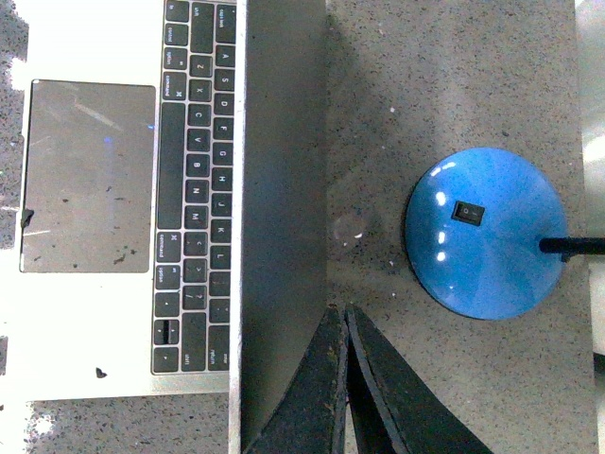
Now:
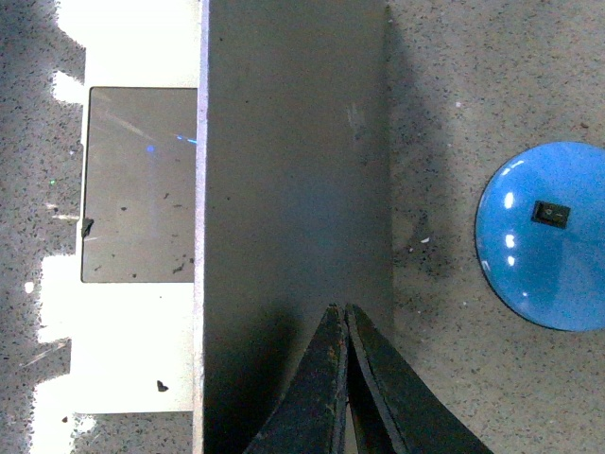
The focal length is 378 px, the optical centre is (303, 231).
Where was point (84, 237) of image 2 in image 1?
[24, 228]
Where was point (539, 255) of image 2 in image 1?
[459, 251]
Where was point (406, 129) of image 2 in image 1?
[344, 131]
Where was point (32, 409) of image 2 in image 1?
out of view
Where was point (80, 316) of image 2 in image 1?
[19, 305]
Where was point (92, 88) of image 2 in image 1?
[34, 81]
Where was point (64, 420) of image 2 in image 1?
[1, 408]
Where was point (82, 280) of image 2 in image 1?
[21, 270]
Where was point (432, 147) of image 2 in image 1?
[367, 148]
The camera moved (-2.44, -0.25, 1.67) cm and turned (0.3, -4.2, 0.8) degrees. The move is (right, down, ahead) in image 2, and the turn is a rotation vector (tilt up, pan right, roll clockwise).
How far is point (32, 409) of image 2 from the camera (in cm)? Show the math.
In image 1: out of view, so can't triangulate
Depth ≈ 24.8 cm
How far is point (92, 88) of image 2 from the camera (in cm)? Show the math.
In image 1: (34, 81)
Lens distortion: small
Corrected for the turn = (34, 81) rotated by (-0.3, 4.2, -0.8) degrees = (72, 94)
Shift in x = 72 - 92 = -20 px
Pixels from centre = 72 - 303 = -231 px
Depth = (focal length × move right - pixels from centre × move ahead) / shift = (378 × (-2.44) - (-231) × 1.67) / (-20) = (-922.32 - (-385.77)) / (-20) = -536.55 / (-20) = 26.8 cm
